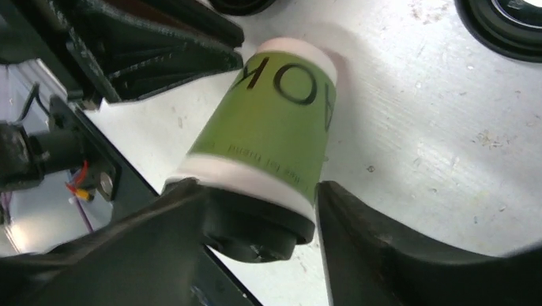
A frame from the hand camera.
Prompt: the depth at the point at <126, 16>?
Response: about 6.6 in

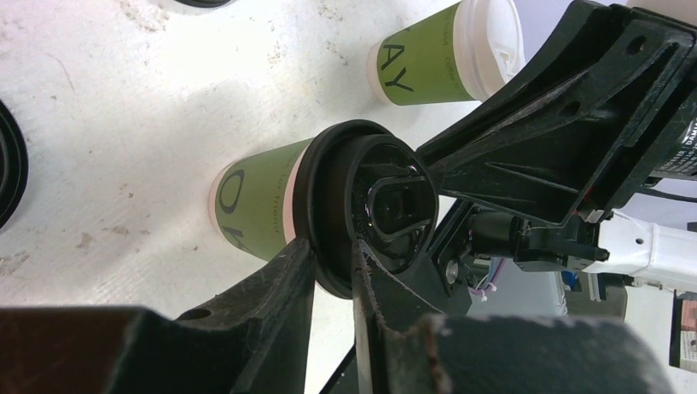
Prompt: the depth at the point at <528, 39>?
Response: about 24.1 in

